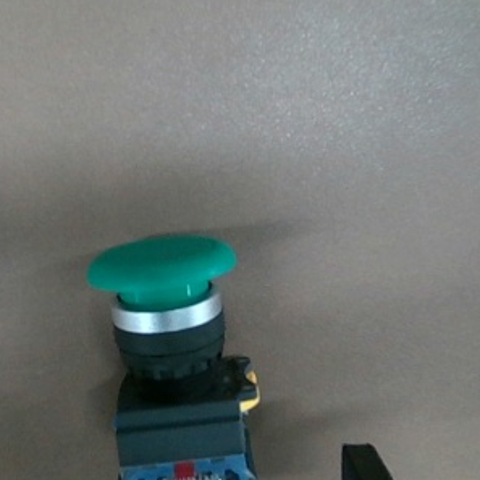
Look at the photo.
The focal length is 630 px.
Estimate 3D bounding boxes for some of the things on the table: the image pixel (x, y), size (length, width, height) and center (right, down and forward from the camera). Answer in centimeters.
1. green push button switch: [151, 273], [3.9, 1.7, 2.5], [-2.1, 0.9, 17.2] cm

